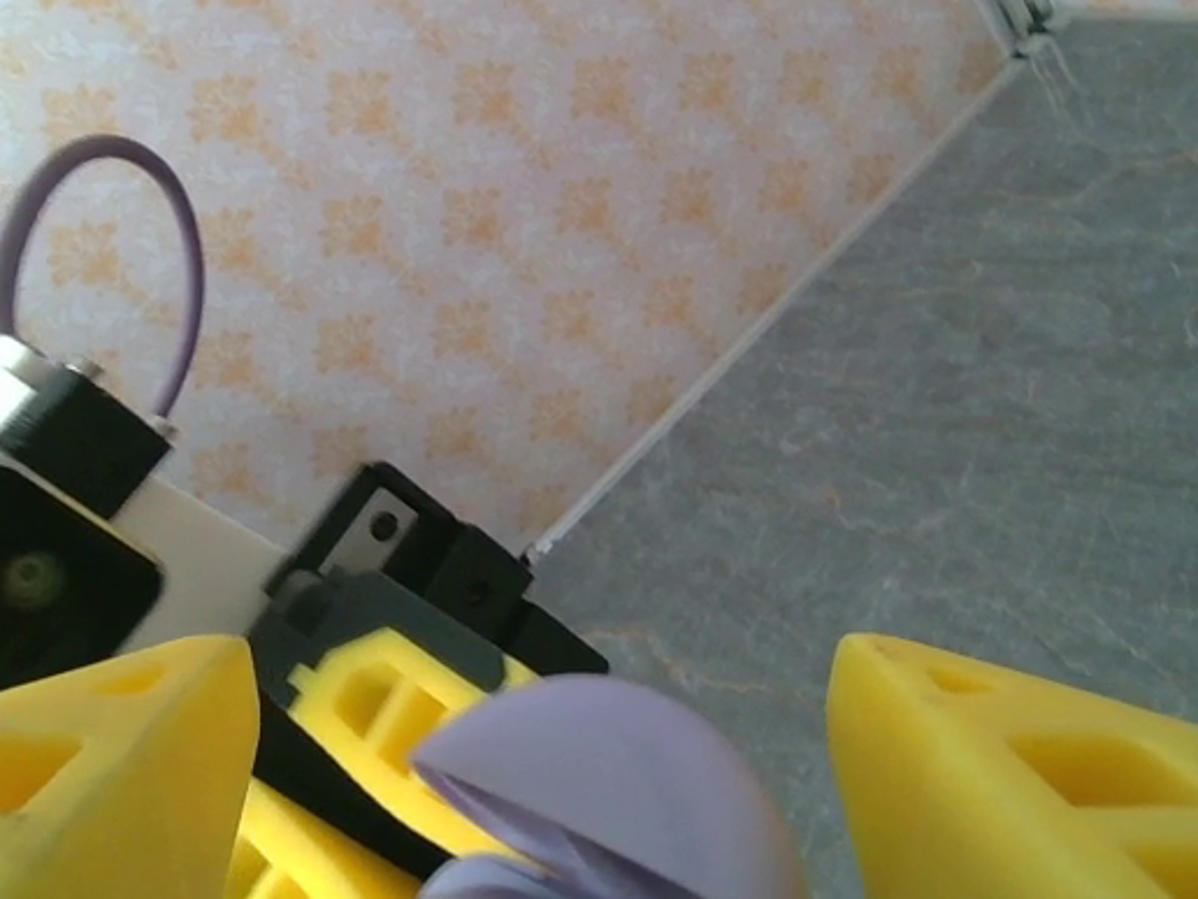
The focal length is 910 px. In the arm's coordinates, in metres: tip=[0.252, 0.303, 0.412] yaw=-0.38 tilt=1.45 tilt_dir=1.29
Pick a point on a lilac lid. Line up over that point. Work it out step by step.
Lilac lid: at (609, 786)
Where the gripper would land: (545, 677)
Offset right in the image ~ 0.005 m
Offset up in the image ~ -0.012 m
Image right, in the arm's axes = (cos(yaw), sin(yaw)) = (cos(-0.38), sin(-0.38)) = (0.929, -0.371)
Image up, in the arm's axes = (-sin(yaw), cos(yaw)) = (0.371, 0.929)
Move = offset right * image right + offset up * image up = 0.005 * (0.929, -0.371) + (-0.012) * (0.371, 0.929) = (0.000, -0.013) m
Goal = tip + move = (0.252, 0.303) + (0.000, -0.013) = (0.252, 0.290) m
Distance to move = sqrt(0.000**2 + (-0.013)**2) = 0.013 m
Lined up before moving (within 0.02 m)? 0.013 < 0.02, so yes
